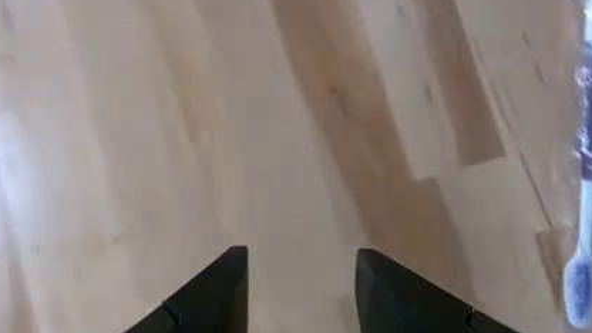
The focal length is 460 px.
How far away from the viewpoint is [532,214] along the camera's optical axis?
230 millimetres

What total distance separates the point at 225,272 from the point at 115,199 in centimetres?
22.5

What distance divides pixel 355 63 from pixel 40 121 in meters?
0.216

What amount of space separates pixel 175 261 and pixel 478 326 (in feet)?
0.761

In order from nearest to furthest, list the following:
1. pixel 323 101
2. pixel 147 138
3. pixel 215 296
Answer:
pixel 215 296, pixel 323 101, pixel 147 138

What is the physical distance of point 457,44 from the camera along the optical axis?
0.244 meters

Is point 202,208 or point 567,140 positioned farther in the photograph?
point 202,208

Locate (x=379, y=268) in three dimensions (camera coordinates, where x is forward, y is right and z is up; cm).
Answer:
(9.5, 1.7, -2.1)

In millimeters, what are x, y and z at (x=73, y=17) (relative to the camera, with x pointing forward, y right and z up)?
(306, -150, 100)

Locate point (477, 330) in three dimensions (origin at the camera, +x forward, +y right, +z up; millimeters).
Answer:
(69, 27, -25)

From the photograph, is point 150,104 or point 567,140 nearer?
point 567,140

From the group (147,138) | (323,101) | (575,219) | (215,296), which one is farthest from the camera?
(147,138)

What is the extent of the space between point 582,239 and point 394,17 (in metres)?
0.143

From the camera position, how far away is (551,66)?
0.764ft

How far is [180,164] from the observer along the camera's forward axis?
0.279 metres

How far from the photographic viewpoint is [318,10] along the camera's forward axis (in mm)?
264

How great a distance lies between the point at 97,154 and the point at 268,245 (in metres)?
0.130

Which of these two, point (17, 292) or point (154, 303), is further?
point (17, 292)

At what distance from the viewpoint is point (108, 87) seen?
0.970 ft

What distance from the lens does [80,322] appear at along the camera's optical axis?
29.1cm

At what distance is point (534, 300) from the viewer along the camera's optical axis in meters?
0.227

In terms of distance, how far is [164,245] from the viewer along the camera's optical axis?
10.98 inches
